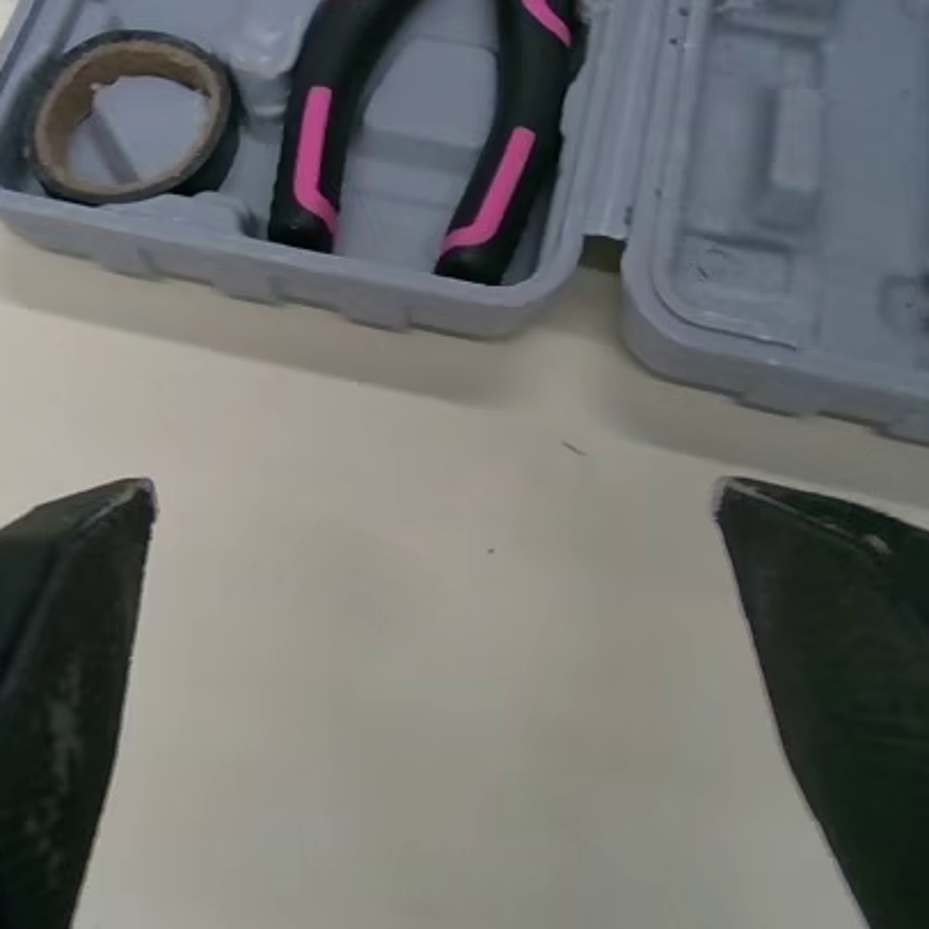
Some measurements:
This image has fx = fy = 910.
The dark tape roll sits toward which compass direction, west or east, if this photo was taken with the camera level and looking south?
East.

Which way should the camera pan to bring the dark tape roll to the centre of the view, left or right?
Left.

